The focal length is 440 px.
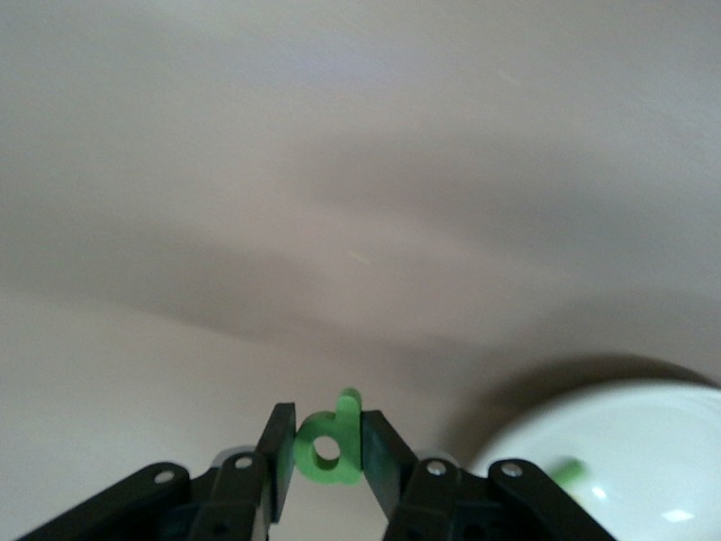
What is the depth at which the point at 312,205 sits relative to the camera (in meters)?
0.210

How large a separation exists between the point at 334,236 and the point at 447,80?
0.087m

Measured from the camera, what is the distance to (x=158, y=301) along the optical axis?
0.777 ft

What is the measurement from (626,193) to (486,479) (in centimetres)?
15.5

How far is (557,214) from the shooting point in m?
0.204

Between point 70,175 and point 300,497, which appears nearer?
point 70,175

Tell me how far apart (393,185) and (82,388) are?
22.6 centimetres

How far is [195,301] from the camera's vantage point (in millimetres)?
235

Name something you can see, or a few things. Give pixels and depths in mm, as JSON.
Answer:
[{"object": "beige plate", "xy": [630, 450], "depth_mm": 251}]

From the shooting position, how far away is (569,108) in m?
0.185

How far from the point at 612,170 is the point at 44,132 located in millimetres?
262

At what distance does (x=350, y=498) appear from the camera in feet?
0.953

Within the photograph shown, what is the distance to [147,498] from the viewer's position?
0.332 ft

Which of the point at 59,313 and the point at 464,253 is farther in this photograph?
the point at 59,313

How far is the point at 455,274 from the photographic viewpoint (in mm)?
220

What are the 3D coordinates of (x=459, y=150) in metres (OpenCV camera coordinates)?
(0.043, -0.055, 0.195)

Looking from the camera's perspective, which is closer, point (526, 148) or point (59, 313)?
point (526, 148)

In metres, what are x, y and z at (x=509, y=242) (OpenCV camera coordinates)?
(0.071, -0.014, 0.211)
